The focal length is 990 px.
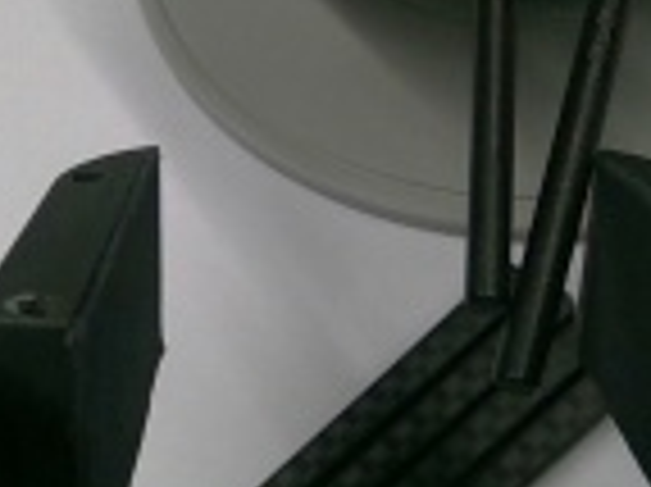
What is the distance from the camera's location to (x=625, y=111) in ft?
0.540

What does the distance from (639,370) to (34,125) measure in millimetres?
128

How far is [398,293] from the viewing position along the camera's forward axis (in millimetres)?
161

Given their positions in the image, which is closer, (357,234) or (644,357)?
(644,357)

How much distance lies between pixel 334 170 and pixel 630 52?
0.179ft

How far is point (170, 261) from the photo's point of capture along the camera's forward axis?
168 mm

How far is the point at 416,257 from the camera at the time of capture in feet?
0.534

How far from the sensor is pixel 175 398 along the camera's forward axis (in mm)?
158

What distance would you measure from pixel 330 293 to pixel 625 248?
7.5 cm

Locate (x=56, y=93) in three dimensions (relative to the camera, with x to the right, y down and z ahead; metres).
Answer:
(-0.051, -0.029, 0.185)

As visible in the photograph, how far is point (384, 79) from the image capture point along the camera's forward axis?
0.173 meters

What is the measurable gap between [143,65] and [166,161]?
0.87 inches

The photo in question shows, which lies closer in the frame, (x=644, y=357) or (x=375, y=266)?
(x=644, y=357)

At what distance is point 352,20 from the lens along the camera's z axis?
178 mm

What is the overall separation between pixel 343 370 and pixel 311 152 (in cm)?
3.8

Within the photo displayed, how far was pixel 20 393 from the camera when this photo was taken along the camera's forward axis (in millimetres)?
71

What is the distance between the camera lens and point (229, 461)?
15.3 cm

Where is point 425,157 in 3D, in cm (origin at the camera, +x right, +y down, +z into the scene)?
(1.7, -1.5, 16.6)

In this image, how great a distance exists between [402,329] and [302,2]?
2.55 inches

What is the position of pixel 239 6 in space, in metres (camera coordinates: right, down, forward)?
(-0.016, -0.045, 0.183)
